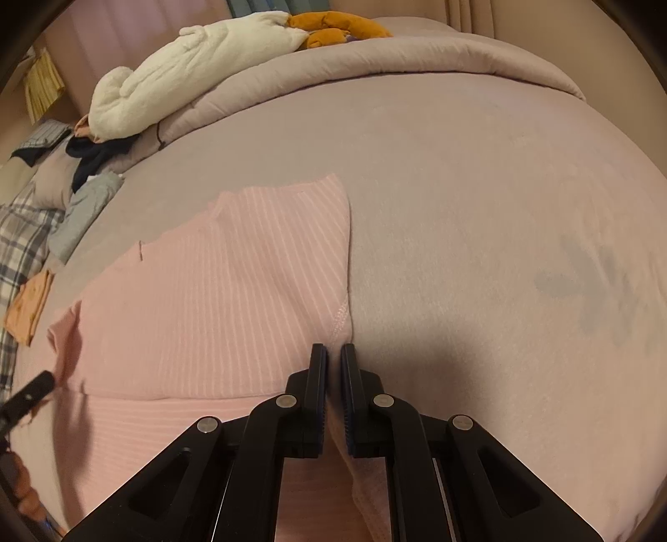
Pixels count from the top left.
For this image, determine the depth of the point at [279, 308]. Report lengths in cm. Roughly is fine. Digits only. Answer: 15
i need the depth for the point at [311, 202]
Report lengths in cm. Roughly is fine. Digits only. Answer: 19
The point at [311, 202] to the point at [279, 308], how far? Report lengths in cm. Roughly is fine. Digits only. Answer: 9
